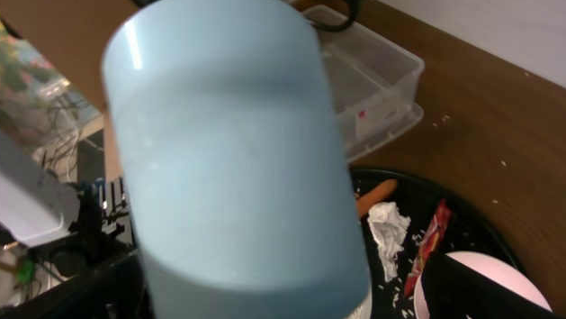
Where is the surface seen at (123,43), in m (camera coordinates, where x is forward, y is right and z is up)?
(0.081, -0.045, 0.033)

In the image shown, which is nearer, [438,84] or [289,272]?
[289,272]

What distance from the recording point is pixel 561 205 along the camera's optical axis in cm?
37.6

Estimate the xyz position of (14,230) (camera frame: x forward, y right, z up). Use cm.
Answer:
(32.4, -30.4, -8.0)

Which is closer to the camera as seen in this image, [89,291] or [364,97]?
[89,291]

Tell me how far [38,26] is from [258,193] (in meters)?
0.85

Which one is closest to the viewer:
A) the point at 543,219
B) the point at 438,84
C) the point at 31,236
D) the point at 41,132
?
the point at 31,236

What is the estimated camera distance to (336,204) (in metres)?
0.08

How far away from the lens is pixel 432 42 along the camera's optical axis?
626mm

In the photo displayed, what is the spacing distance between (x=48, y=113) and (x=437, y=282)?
2.77m

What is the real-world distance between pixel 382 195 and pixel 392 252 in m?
0.08

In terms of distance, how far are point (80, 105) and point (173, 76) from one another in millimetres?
2695

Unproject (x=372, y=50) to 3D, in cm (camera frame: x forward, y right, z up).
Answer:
(54.9, 16.9, 20.6)

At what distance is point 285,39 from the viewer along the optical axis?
82 mm

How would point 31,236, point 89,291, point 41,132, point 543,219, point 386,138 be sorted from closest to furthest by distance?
point 89,291
point 31,236
point 543,219
point 386,138
point 41,132

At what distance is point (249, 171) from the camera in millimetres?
73

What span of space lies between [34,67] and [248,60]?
2583 millimetres

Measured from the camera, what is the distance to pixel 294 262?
0.07m

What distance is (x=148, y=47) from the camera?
0.08m

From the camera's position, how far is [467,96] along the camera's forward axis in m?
0.52

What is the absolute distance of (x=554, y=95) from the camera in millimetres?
473

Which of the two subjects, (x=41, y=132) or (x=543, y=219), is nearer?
(x=543, y=219)

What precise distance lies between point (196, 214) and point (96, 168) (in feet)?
7.43
